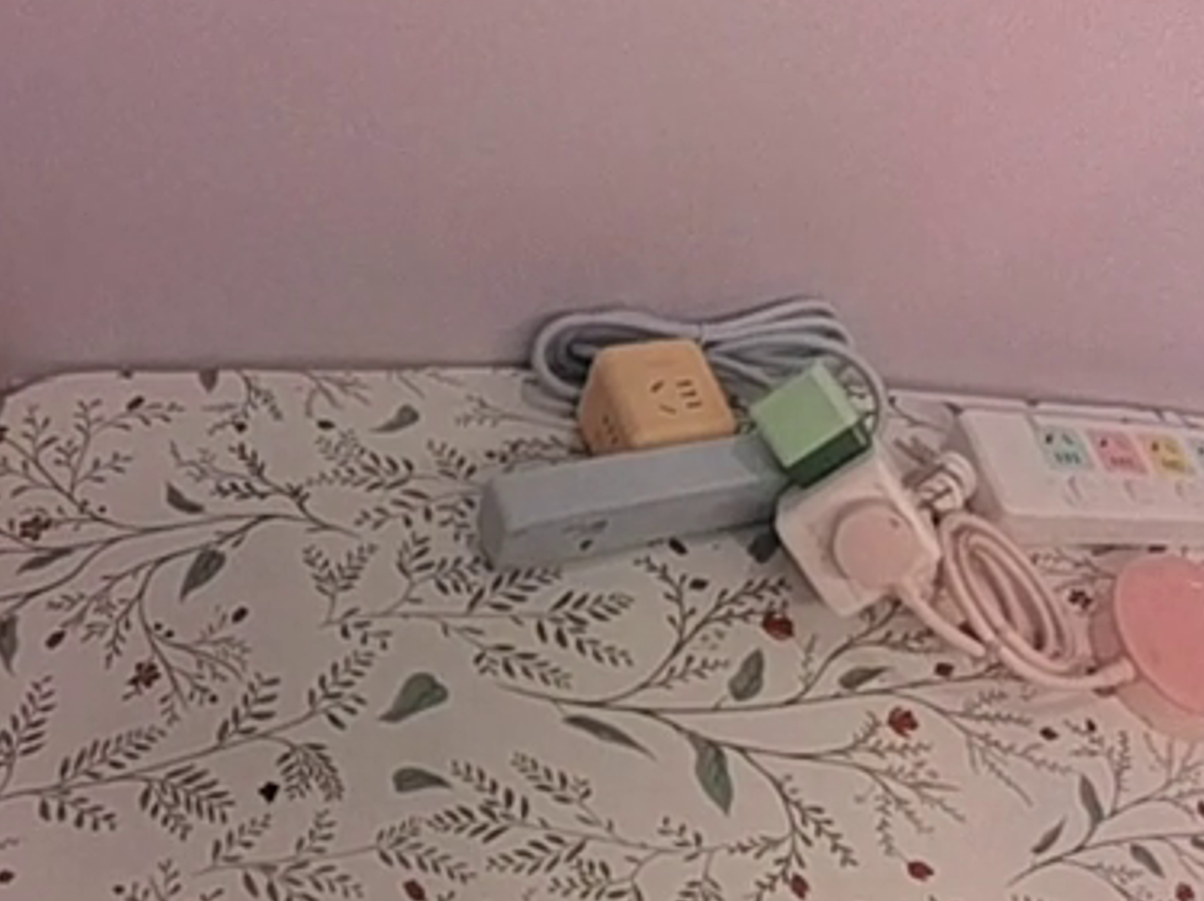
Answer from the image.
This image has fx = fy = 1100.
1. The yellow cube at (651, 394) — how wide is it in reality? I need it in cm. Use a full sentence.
The yellow cube at (651, 394) is roughly 6.7cm across.
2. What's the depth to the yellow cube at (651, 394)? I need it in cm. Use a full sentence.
From the viewpoint of this photo, the yellow cube at (651, 394) is 50.8cm away.
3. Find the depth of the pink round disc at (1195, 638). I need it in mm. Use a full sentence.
The depth of the pink round disc at (1195, 638) is 501mm.
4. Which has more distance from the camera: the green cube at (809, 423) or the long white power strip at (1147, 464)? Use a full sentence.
Comparing the green cube at (809, 423) and the long white power strip at (1147, 464), the more distant object is the long white power strip.
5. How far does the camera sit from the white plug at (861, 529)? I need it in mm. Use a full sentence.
Looking through the camera, the white plug at (861, 529) is about 453mm away.
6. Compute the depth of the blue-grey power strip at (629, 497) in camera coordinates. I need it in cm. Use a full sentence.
Along the camera's viewing axis, the blue-grey power strip at (629, 497) is 48.7cm out.
